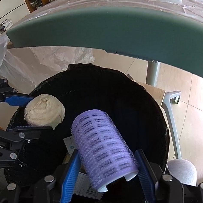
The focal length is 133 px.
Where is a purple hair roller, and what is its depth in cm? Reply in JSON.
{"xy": [103, 148], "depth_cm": 10.1}
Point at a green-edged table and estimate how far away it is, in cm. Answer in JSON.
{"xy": [136, 33], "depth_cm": 7.4}
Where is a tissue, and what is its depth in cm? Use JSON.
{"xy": [43, 112], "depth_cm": 15.4}
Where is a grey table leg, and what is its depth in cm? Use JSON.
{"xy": [152, 73], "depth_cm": 60.7}
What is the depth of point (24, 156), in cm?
19.1
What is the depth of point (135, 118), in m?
0.183
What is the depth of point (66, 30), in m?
0.094
